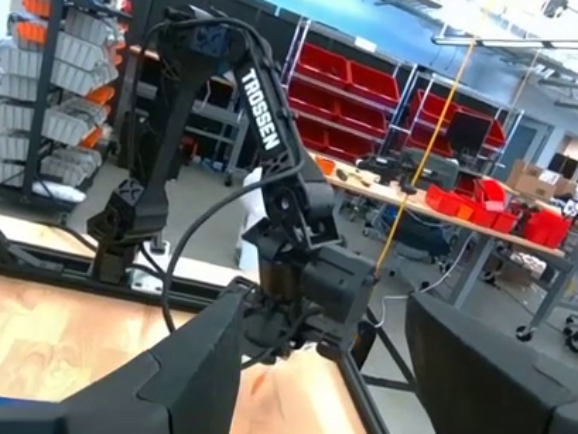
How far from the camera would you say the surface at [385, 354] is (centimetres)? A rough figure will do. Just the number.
252

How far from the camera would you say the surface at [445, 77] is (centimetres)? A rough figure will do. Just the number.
507

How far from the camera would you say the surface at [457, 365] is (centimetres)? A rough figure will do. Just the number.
8

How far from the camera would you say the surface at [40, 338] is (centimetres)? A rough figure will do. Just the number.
53

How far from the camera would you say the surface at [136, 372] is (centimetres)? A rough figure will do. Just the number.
7

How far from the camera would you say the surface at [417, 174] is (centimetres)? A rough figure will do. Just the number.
282

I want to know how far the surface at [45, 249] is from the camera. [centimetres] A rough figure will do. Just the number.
68

